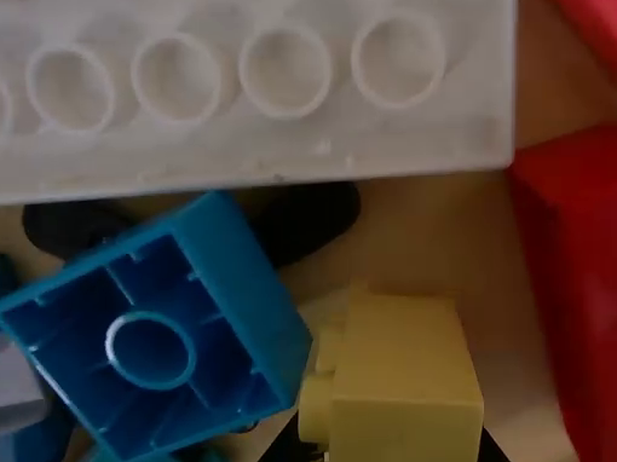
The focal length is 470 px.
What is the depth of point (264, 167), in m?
0.07
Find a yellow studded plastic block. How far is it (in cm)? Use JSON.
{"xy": [390, 396], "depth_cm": 6.0}
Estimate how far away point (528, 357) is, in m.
0.10
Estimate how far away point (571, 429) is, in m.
0.09
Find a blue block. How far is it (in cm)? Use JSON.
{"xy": [169, 335], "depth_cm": 7.3}
